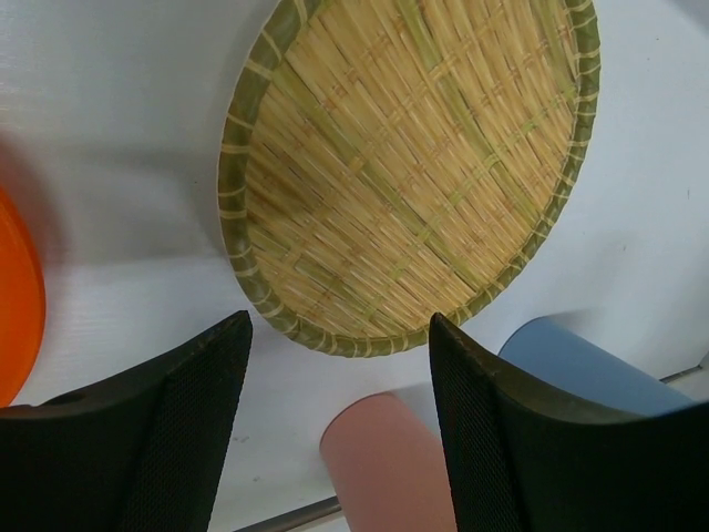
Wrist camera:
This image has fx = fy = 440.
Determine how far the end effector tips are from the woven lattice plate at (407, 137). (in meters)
0.078
